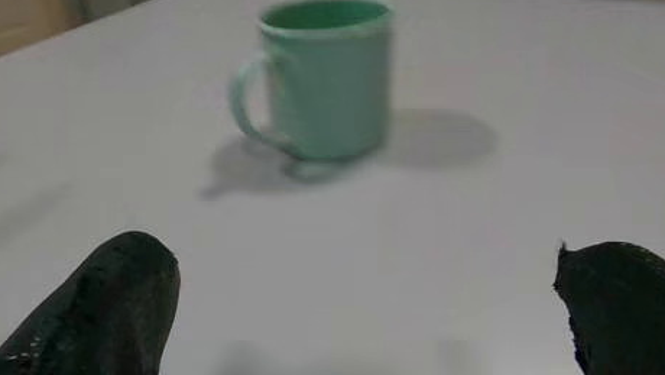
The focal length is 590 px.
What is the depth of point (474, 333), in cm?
21.5
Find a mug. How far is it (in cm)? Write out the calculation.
Location: (323, 78)
Endpoints: (235, 77), (391, 82)
Size in the image = √((391 − 235)² + (82 − 77)²) = 156 px
Actual size ≈ 8.9 cm
Depth = focal length × actual size ÷ size in the image = 590 × 8.9 ÷ 156 = 33.7 cm
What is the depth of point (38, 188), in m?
0.330
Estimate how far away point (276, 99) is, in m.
0.327
